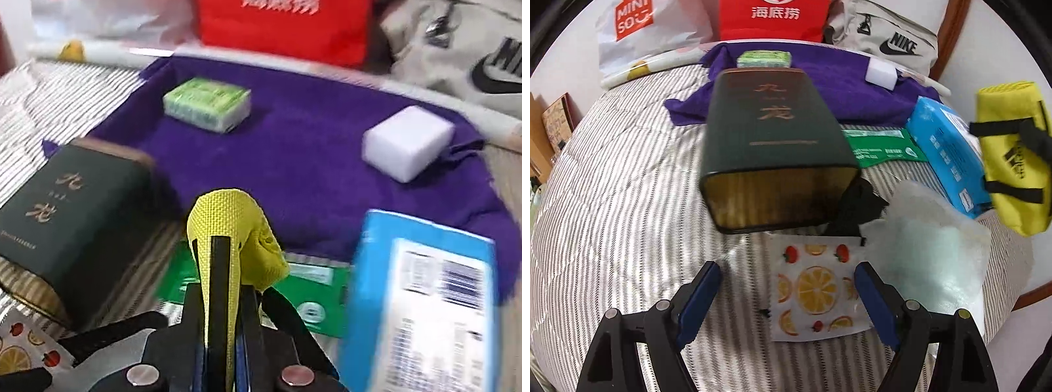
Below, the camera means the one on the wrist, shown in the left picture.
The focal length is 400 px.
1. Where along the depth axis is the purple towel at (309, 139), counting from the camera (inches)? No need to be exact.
I'd estimate 15 in.
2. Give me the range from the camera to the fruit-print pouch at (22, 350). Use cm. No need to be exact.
Roughly 22 cm from the viewpoint.
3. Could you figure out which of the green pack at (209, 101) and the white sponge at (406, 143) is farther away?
The green pack is the more distant one.
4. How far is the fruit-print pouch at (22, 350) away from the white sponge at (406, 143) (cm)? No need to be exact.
It's about 33 cm.
